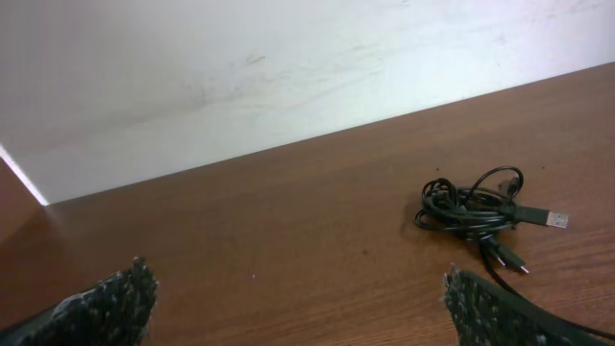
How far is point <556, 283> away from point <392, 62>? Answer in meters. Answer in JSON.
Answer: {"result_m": 0.441}
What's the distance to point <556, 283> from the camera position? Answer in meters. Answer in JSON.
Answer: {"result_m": 0.256}
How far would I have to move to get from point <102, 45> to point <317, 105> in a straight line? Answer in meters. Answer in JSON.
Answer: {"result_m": 0.388}
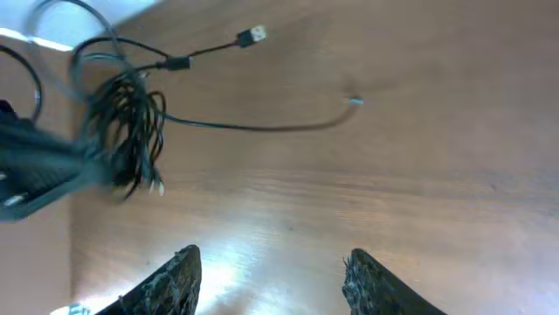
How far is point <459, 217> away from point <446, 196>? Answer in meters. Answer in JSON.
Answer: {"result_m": 0.026}
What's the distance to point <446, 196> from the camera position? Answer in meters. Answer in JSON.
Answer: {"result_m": 0.323}
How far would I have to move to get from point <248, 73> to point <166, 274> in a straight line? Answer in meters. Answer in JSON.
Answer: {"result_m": 0.458}
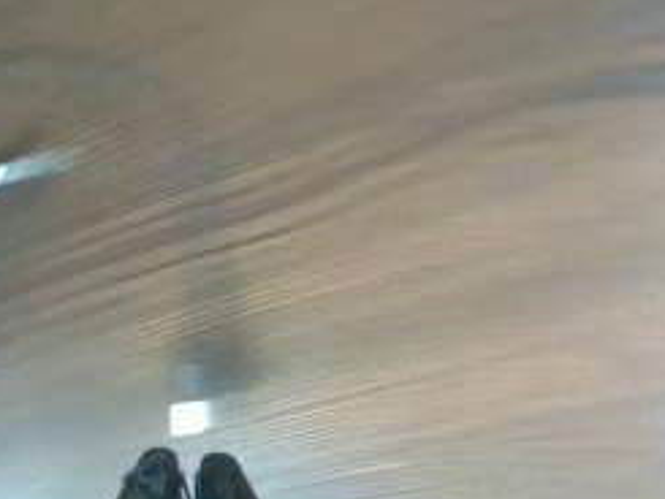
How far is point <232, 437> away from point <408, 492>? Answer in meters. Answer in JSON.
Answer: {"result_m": 0.076}
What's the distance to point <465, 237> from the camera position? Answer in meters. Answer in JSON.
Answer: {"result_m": 0.332}
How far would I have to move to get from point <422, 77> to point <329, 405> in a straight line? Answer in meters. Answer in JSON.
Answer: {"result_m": 0.138}
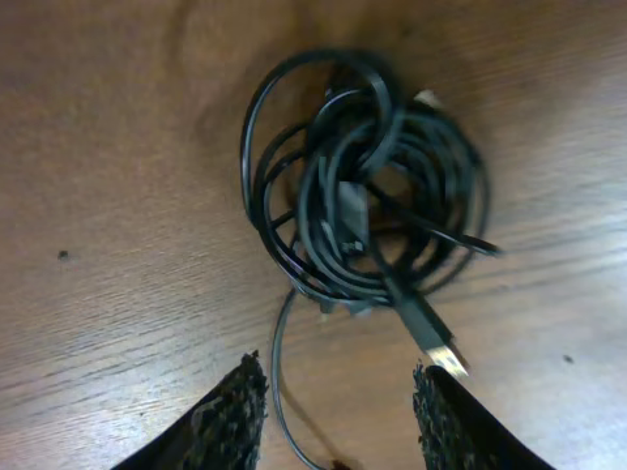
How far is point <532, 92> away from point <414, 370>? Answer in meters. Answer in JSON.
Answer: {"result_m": 0.153}
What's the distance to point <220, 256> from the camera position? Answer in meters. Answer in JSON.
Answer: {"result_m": 0.209}
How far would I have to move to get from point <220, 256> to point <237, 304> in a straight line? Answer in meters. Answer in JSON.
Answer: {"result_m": 0.028}
